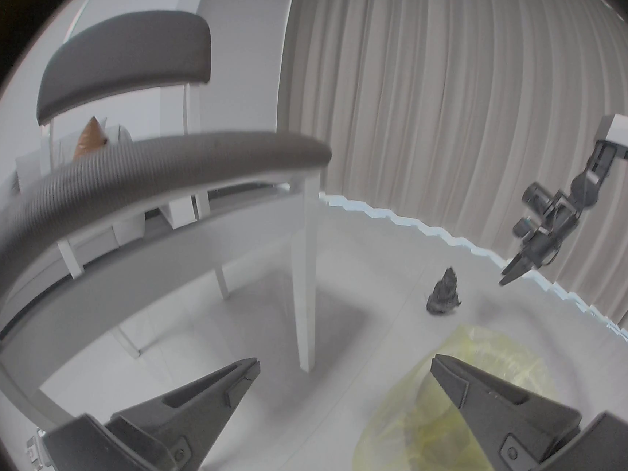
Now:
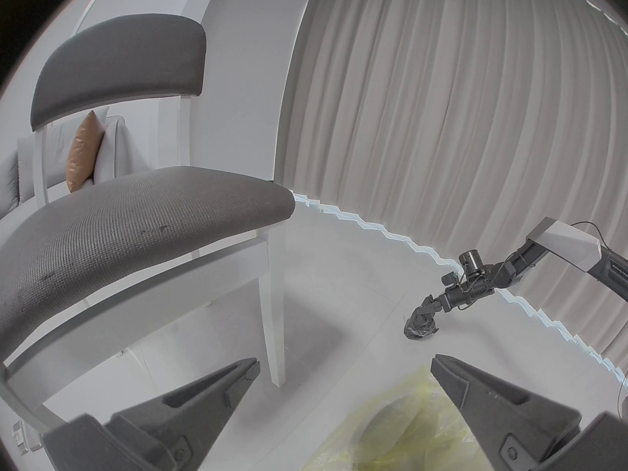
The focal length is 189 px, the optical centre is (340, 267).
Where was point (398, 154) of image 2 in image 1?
[400, 139]
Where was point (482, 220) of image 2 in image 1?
[490, 197]
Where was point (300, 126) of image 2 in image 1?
[298, 122]
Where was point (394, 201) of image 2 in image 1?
[400, 186]
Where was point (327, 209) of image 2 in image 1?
[334, 201]
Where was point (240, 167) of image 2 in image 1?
hidden
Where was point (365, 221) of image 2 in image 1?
[373, 208]
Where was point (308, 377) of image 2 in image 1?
[338, 359]
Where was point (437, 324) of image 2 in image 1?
[459, 297]
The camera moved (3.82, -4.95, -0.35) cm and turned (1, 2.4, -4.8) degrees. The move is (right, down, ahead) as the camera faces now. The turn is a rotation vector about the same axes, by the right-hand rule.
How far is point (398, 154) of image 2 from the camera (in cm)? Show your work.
Match in image 1: (400, 139)
Lens distortion: too large to triangulate
Depth: about 120.4 cm
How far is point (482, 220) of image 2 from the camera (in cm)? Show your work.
Match in image 1: (490, 197)
Lens distortion: too large to triangulate
Depth: about 99.3 cm
